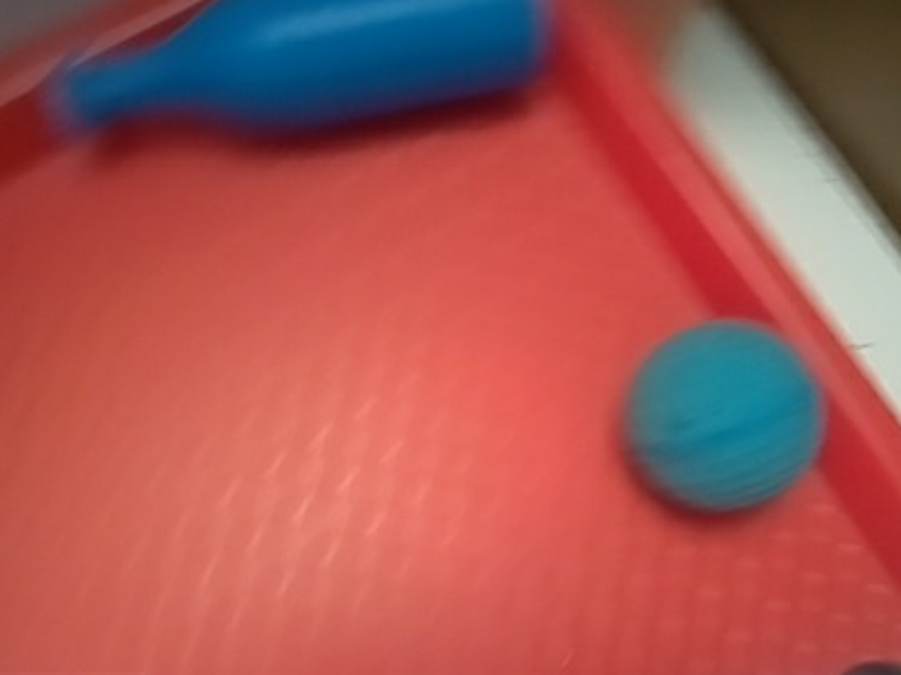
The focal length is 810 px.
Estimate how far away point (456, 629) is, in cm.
18.3
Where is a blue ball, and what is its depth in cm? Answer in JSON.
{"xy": [725, 402], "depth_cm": 16.3}
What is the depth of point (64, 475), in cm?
17.9
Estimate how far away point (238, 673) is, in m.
0.176
